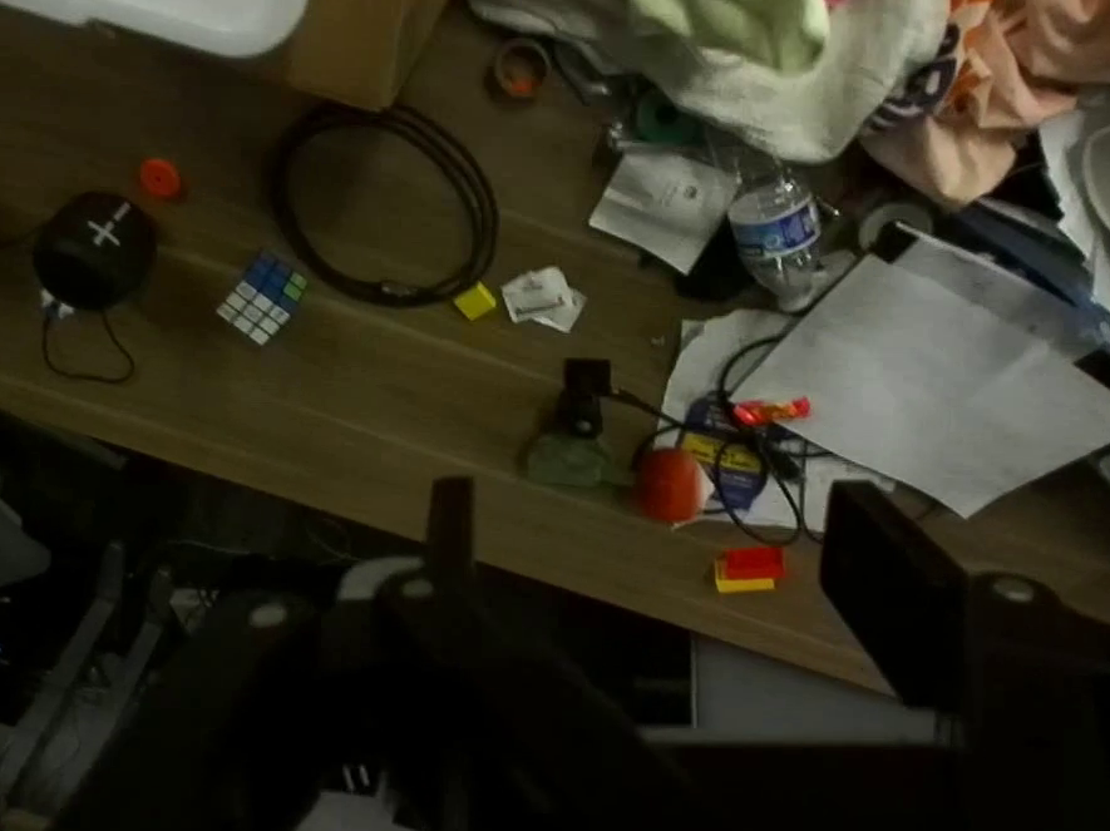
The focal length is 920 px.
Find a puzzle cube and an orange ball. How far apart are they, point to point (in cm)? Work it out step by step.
Puzzle cube: pixel (262, 297), depth ≈ 88.7 cm
Orange ball: pixel (670, 485), depth ≈ 97.1 cm
Gap across the image ≈ 45.1 cm
Depth gap = 97.1 − 88.7 = 8.4 cm
Total distance = √(gap across the image² + depth gap²) = √(45.1² + 8.4²) = 45.9 cm
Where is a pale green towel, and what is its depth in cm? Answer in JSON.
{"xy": [733, 3], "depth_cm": 59.0}
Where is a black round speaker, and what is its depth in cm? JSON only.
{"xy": [95, 251], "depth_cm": 83.5}
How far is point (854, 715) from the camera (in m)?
1.258
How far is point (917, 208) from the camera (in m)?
0.743
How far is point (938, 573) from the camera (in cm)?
12.9
